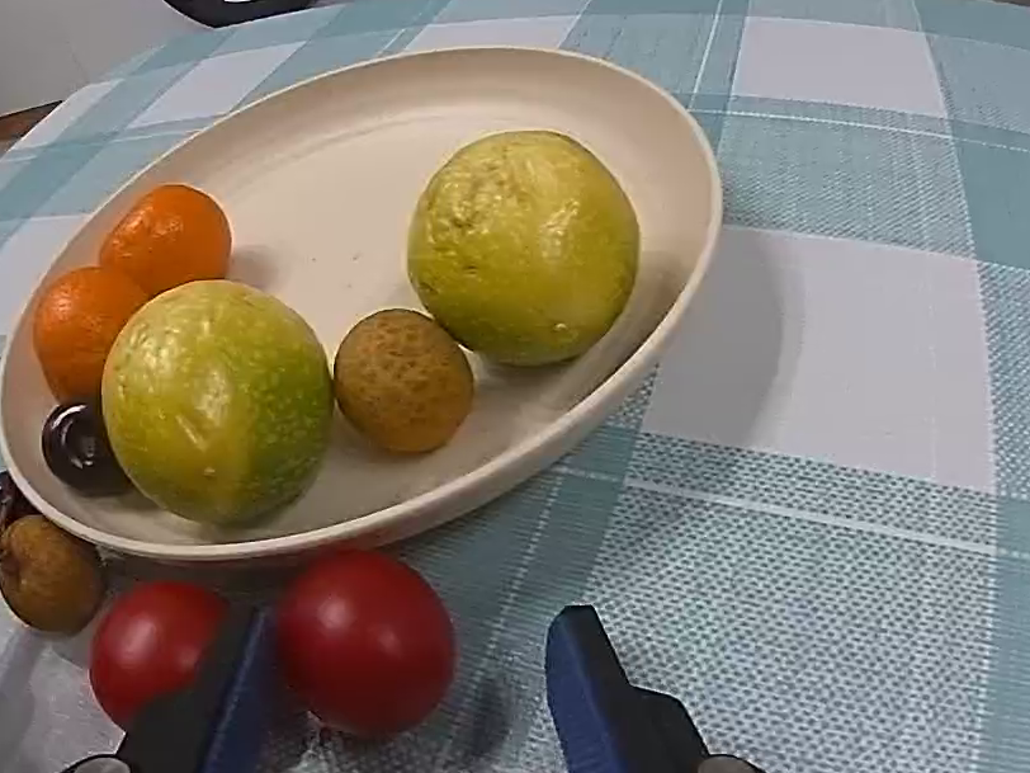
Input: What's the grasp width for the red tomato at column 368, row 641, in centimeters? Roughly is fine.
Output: 3 centimeters
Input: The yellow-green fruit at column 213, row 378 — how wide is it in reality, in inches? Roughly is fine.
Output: 2 inches
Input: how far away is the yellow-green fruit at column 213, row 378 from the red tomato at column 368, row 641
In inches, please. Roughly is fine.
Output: 2 inches
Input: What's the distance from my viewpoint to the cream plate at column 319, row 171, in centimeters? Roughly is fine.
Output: 27 centimeters
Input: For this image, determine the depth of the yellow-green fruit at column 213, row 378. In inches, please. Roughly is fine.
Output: 6 inches
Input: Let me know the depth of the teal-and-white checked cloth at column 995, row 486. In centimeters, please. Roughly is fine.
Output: 13 centimeters
